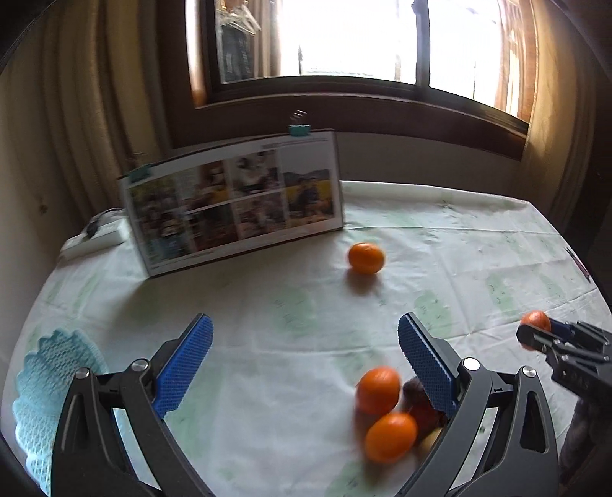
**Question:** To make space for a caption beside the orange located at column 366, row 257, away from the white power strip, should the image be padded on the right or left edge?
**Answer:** Right.

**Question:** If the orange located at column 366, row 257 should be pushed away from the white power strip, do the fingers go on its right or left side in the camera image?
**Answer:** Left.

